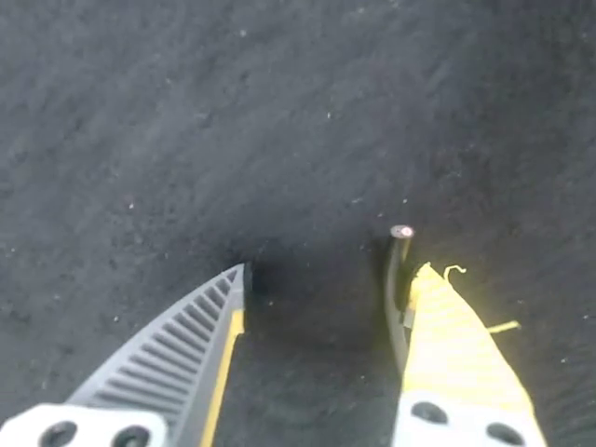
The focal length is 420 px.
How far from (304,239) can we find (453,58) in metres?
0.055

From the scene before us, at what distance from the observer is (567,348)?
0.131 meters

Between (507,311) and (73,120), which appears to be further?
(507,311)

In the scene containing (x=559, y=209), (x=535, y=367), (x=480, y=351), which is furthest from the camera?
(x=535, y=367)

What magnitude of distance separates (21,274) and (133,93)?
0.056m

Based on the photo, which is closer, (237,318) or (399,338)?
(237,318)

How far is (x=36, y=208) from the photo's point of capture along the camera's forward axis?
0.103 m

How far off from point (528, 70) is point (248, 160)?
0.224 feet

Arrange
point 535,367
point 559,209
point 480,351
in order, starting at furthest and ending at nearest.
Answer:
point 535,367 → point 559,209 → point 480,351

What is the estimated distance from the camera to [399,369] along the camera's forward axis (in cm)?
12.9

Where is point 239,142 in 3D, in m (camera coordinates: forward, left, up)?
(0.100, 0.011, 0.018)

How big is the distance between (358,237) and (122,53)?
7.0 centimetres

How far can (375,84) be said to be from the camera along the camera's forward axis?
3.82 inches

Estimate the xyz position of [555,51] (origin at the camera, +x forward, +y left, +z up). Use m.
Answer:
(0.097, -0.061, 0.038)

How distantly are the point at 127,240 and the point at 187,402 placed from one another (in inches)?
1.87

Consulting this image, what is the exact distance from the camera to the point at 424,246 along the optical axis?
4.47 inches

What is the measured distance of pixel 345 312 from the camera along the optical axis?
12.0cm

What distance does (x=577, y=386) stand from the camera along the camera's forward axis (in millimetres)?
137

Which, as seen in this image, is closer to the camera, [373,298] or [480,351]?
[480,351]

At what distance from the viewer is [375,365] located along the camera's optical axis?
128 mm

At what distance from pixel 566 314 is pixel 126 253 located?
126 mm

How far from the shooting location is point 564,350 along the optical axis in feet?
0.429

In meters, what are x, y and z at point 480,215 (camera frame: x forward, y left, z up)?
(0.111, -0.050, 0.001)
